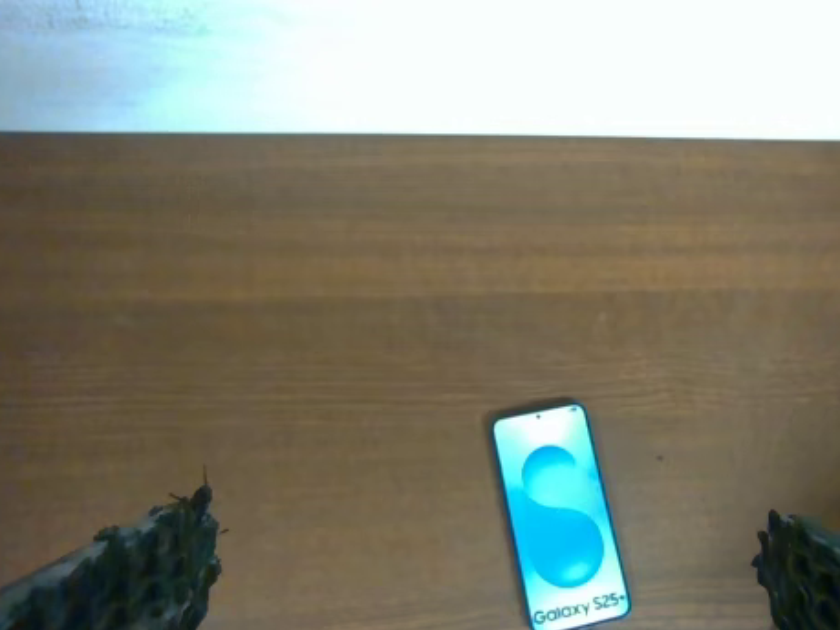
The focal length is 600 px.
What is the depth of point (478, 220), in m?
0.511
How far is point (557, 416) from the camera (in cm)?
46.3
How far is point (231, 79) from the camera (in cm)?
44.3
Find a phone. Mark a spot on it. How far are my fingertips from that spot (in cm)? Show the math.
Where the fingertips would meet: at (494, 541), depth ≈ 9.5 cm
Phone: at (546, 456), depth ≈ 45.5 cm
Ahead = object depth − fingertip depth = 45.5 − 9.5 = 36.0 cm
Right of the fingertips ≈ 3.6 cm
Down from the fingertips ≈ 6.3 cm
Total distance = √(ahead² + right² + down²) = √(36.0² + 3.6² + 6.3²) = 36.7 cm
